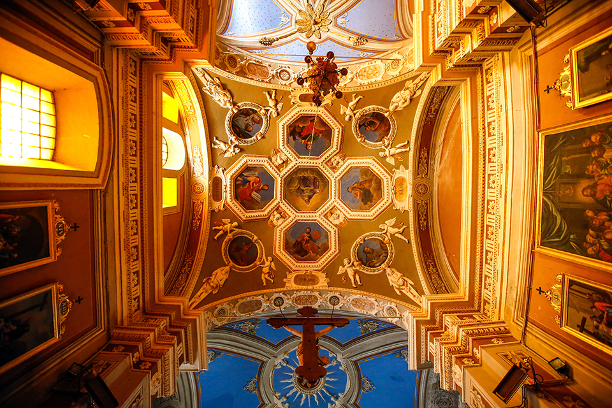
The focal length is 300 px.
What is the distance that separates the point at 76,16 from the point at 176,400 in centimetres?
1247

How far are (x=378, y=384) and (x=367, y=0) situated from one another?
1368 centimetres

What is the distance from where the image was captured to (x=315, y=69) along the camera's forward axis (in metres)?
7.05

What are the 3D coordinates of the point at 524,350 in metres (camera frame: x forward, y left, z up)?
(5.98, -4.44, -2.98)

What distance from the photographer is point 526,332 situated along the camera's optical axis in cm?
614

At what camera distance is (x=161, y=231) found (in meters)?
7.71

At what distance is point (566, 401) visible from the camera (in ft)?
15.5

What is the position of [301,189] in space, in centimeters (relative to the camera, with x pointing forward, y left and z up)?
(1166, 19, 57)

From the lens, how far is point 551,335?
5629 mm

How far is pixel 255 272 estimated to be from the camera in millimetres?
10789

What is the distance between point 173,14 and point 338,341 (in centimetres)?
1153

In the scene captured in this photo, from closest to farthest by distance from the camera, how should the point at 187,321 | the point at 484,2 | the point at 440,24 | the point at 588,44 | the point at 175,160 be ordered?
the point at 588,44, the point at 484,2, the point at 440,24, the point at 187,321, the point at 175,160

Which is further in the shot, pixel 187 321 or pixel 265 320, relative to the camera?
pixel 265 320

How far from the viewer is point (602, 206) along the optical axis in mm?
4496

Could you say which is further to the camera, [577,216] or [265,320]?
[265,320]

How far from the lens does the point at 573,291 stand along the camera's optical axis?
16.8 feet

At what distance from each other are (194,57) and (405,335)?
37.0 ft

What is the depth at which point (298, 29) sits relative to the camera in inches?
379

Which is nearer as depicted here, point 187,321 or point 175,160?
point 187,321

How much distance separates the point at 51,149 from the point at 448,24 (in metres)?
8.47

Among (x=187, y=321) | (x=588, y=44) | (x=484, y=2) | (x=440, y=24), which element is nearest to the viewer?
(x=588, y=44)

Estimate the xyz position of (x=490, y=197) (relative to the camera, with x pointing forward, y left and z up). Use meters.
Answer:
(7.11, -4.44, 0.15)

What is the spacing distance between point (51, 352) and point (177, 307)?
3.15 meters
